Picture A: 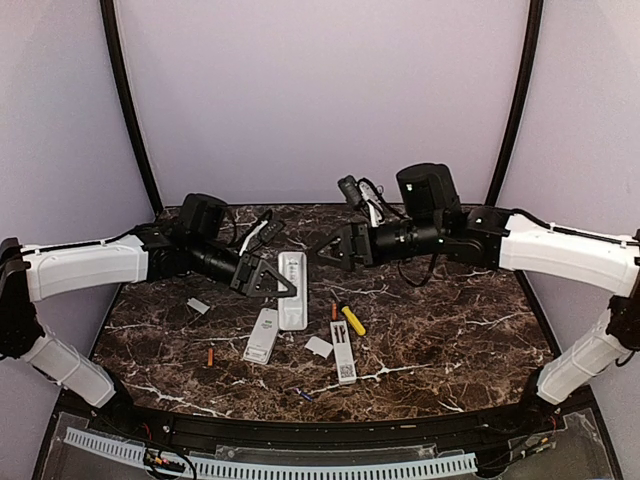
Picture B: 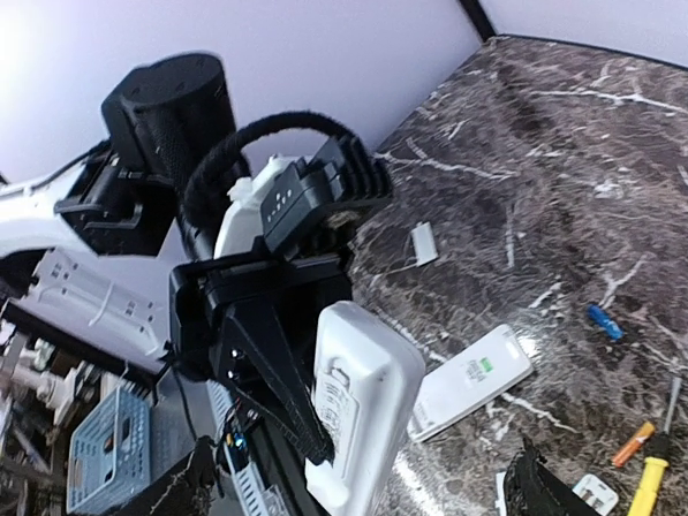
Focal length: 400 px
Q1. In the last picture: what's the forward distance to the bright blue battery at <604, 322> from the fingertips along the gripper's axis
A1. About 7.6 in along the axis.

